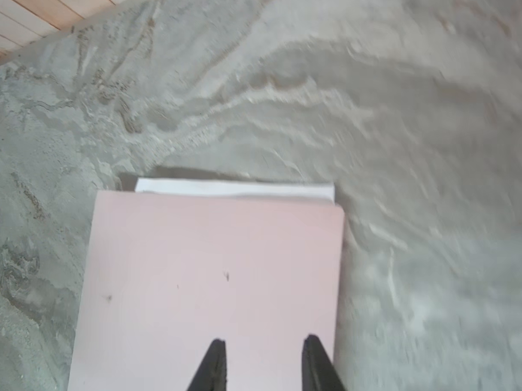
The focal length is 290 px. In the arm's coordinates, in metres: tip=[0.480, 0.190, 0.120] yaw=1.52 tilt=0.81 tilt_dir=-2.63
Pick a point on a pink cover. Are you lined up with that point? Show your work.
Pink cover: pixel (201, 269)
Going straight down, the gripper lands at: (330, 307)
Error right in the image ≈ -0.093 m
Error up in the image ≈ 0.019 m
Image right, in the arm's axes = (cos(yaw), sin(yaw)) = (cos(1.52), sin(1.52)) = (0.051, 0.999)
Image up, in the arm's axes = (-sin(yaw), cos(yaw)) = (-0.999, 0.051)
Move = error right × image right + error up × image up = -0.093 × (0.051, 0.999) + 0.019 × (-0.999, 0.051) = (-0.024, -0.092) m
Target = tip + move = (0.480, 0.190) + (-0.024, -0.092) = (0.456, 0.098) m
Length of the move = √((-0.024)² + (-0.092)²) = 0.095 m
Lined up (within 0.02 m)? 0.095 ≥ 0.02, so no
